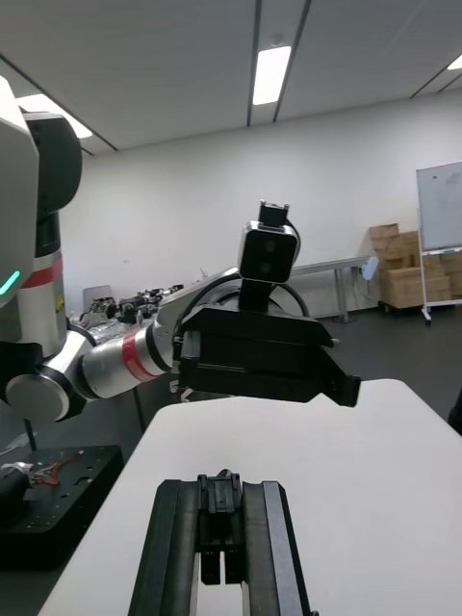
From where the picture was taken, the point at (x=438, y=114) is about 5.11 metres away.
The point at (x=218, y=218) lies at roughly 5.60 metres from the camera.
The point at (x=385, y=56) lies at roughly 4.04 metres from the camera.
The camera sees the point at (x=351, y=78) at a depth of 4.47 metres.
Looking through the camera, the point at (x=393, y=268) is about 5.12 metres away.
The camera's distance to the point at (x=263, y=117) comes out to 5.28 metres.
